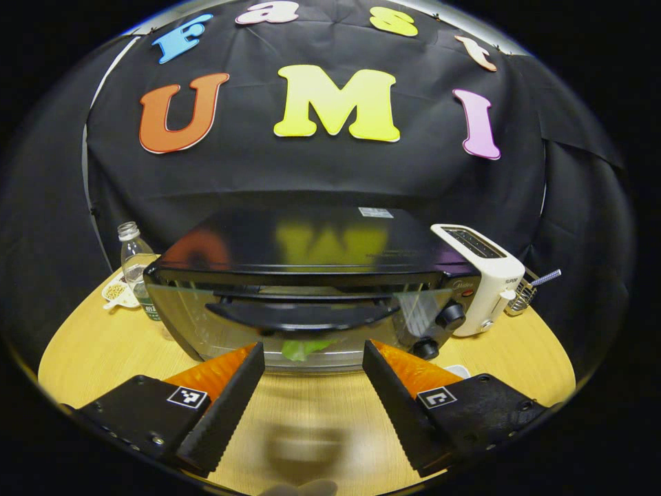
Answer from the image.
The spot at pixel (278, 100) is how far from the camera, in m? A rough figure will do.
0.43 m.
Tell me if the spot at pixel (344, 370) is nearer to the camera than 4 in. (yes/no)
No.
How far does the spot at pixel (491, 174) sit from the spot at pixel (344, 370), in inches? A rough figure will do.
30 in.
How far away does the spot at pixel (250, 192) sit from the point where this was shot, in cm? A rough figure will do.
52 cm.
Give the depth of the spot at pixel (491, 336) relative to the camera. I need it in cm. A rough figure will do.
29 cm.
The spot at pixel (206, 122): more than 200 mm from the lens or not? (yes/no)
Yes.
